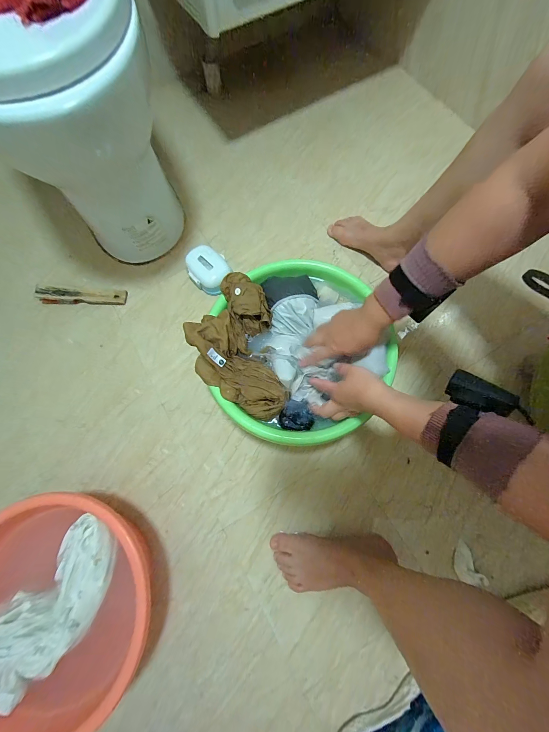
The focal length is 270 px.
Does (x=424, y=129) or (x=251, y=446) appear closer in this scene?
(x=251, y=446)

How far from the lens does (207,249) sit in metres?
0.685

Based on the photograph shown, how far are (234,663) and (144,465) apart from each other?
1.317 feet

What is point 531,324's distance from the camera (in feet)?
1.987

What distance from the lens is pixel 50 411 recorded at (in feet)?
2.072

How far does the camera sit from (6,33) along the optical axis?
0.329 m

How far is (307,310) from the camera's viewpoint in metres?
0.537

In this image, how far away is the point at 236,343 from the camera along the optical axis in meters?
0.527

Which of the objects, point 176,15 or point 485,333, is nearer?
point 485,333

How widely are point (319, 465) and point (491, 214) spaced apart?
49.2 centimetres

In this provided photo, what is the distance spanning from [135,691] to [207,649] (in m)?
0.134

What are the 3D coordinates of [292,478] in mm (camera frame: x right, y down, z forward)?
(38, 239, 576)

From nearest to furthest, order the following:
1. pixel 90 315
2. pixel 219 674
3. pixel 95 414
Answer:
1. pixel 219 674
2. pixel 95 414
3. pixel 90 315

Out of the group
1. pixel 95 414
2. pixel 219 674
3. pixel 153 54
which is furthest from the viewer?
pixel 153 54

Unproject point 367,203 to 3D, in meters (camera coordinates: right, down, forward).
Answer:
(0.251, -0.437, 0.731)

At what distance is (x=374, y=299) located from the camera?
0.393 meters

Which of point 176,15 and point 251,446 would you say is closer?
point 251,446

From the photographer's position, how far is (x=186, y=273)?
27.92 inches

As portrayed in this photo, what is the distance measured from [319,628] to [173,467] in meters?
0.420

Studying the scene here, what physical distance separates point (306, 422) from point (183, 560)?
37.3cm

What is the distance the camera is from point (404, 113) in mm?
848

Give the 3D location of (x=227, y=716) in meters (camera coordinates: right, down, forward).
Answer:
(-0.083, 0.621, 0.481)

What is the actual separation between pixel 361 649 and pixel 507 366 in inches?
25.61
